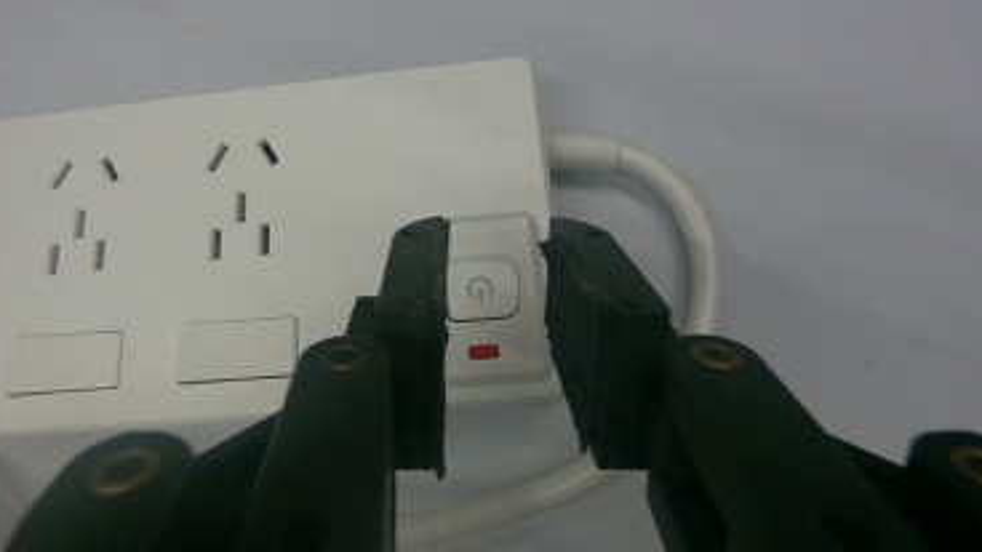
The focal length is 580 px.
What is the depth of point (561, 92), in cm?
16.7
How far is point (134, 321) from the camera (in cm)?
13.8
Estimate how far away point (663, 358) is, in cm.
7.4
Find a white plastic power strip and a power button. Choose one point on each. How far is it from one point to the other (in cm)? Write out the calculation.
White plastic power strip: at (134, 246), depth ≈ 14.4 cm
Power button: at (481, 278), depth ≈ 13.0 cm
Offset across the image ≈ 8.6 cm
Depth offset = 14.4 − 13.0 = 1.4 cm
Straight-line distance = √(offset across the image² + depth offset²) = √(8.6² + 1.4²) = 8.7 cm
